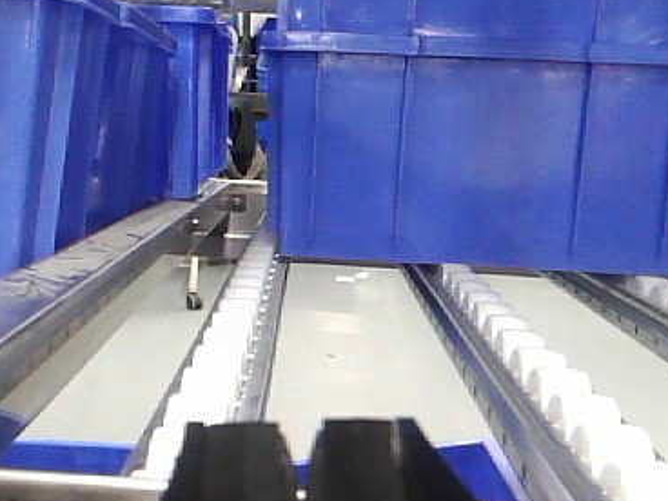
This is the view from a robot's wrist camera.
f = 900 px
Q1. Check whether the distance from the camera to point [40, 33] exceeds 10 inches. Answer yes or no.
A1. yes

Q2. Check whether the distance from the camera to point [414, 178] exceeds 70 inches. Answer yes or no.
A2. no

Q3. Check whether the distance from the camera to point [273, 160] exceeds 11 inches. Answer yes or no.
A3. yes

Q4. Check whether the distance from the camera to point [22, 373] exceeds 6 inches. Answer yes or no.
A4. yes

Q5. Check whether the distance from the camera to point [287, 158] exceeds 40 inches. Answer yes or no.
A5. no

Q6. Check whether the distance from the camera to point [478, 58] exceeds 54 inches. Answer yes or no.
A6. no

